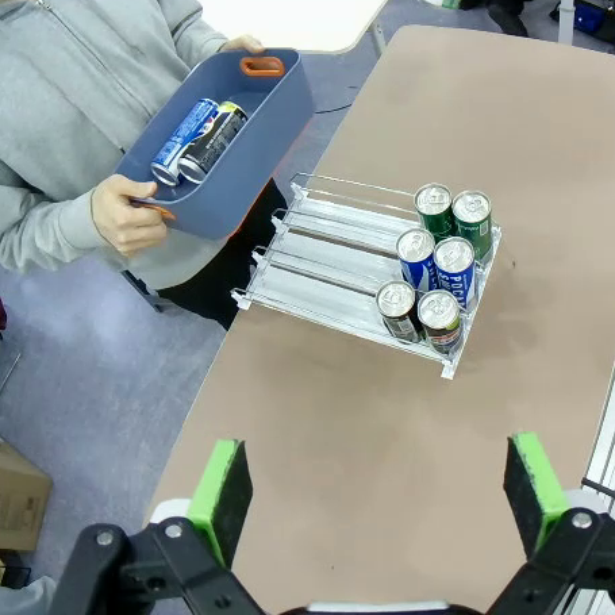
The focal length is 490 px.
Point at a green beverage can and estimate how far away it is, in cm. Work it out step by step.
Position in the image: (433, 199)
Opposite edges: (419, 214), (451, 210)
Size in pixels = √((451 − 419)² + (214 − 210)²) = 32 px
Physical size ≈ 4.3 cm
Distance from the camera = focal length × physical size ÷ size in pixels = 490 × 4.3 ÷ 32 = 65.8 cm
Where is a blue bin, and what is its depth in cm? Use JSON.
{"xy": [273, 93], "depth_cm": 56.7}
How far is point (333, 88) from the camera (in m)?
2.338
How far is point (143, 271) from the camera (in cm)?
82.6
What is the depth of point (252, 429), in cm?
71.1
